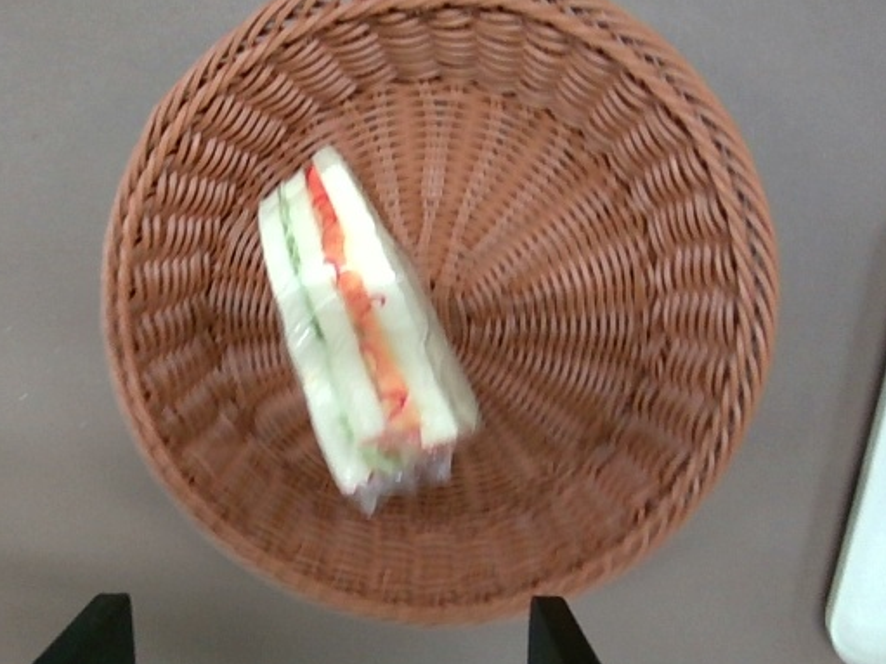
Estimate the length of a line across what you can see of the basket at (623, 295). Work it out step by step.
Actual size ≈ 28.8 cm
Edge pixels: (103, 294), (777, 294)
Apparent size = 777 - 103 = 674 px
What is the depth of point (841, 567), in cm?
36.7
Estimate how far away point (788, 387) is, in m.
0.34
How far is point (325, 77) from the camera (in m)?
0.29
